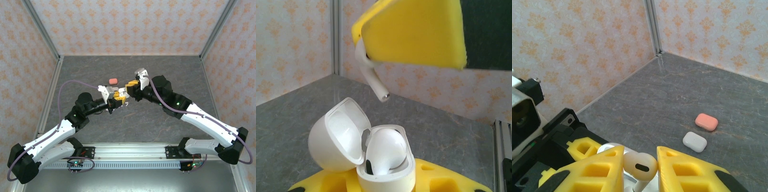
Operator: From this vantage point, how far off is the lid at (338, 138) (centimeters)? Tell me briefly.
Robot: The depth of the lid at (338, 138) is 6.2 centimetres.
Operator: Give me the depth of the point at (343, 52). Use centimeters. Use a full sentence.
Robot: From the look of it, the point at (343, 52) is 88.4 centimetres from the camera.
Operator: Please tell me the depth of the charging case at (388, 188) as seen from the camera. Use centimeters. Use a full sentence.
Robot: The z-distance from the camera to the charging case at (388, 188) is 5.7 centimetres.
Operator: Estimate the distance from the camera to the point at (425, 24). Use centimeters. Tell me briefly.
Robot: The depth of the point at (425, 24) is 6.4 centimetres.
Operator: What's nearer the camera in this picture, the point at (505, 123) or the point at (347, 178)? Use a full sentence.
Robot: Between the point at (347, 178) and the point at (505, 123), the nearer to the camera turns out to be the point at (347, 178).
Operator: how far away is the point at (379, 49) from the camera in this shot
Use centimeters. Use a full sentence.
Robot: From the lens, the point at (379, 49) is about 7.5 centimetres away.
